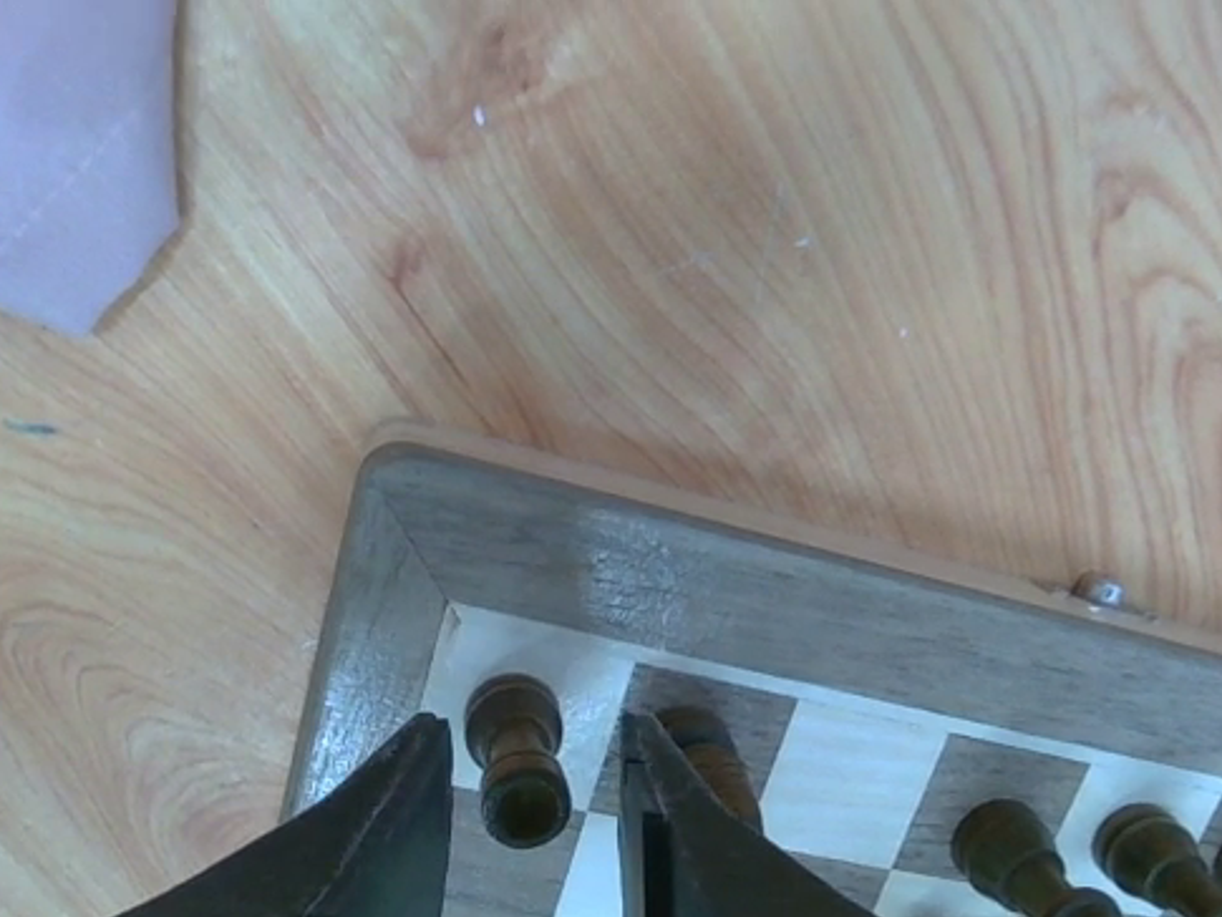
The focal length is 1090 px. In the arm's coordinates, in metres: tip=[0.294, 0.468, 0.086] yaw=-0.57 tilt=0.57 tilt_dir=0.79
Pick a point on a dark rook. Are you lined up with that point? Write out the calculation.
Dark rook: at (520, 759)
Going straight down, the gripper lands at: (515, 646)
Gap right in the image ≈ -0.001 m
Gap up in the image ≈ -0.009 m
Image right, in the arm's axes = (cos(yaw), sin(yaw)) = (cos(-0.57), sin(-0.57)) = (0.842, -0.540)
Image up, in the arm's axes = (-sin(yaw), cos(yaw)) = (0.540, 0.842)
Move = gap right × image right + gap up × image up = -0.001 × (0.842, -0.540) + (-0.009) × (0.540, 0.842) = (-0.006, -0.007) m
New position = tip + move = (0.294, 0.468) + (-0.006, -0.007) = (0.288, 0.461) m
Length of the move = √((-0.006)² + (-0.007)²) = 0.009 m
Lined up (within 0.02 m)? 0.009 < 0.02, so yes
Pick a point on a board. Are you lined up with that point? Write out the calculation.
Board: at (653, 563)
Going straight down, the gripper lands at: (515, 646)
Gap right in the image ≈ 0.023 m
Gap up in the image ≈ 0.014 m
Image right, in the arm's axes = (cos(yaw), sin(yaw)) = (cos(-0.57), sin(-0.57)) = (0.842, -0.540)
Image up, in the arm's axes = (-sin(yaw), cos(yaw)) = (0.540, 0.842)
Move = gap right × image right + gap up × image up = 0.023 × (0.842, -0.540) + 0.014 × (0.540, 0.842) = (0.027, -0.001) m
New position = tip + move = (0.294, 0.468) + (0.027, -0.001) = (0.321, 0.467) m
Length of the move = √(0.027² + (-0.001)²) = 0.027 m
Lined up (within 0.02 m)? 0.027 ≥ 0.02, so no
